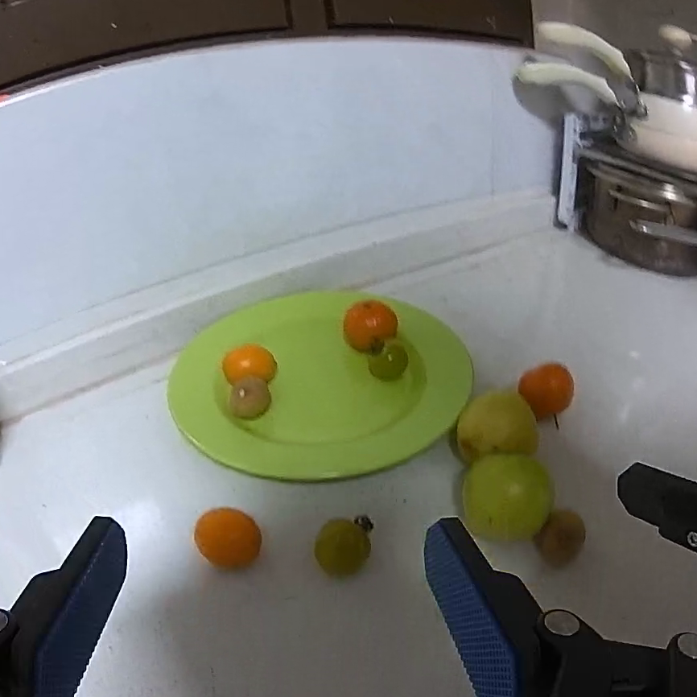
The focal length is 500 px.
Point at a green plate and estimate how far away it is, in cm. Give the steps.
Location: (332, 420)
Opposite edges: (168, 386), (471, 386)
Span in pixels = 471 − 168 = 303 px
Actual span ≈ 21.4 cm
Depth = focal length × actual span / span in pixels = 500 × 21.4 / 303 = 35.3 cm
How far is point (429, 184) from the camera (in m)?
0.478
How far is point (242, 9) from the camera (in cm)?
35.7
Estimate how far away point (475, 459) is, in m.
0.263
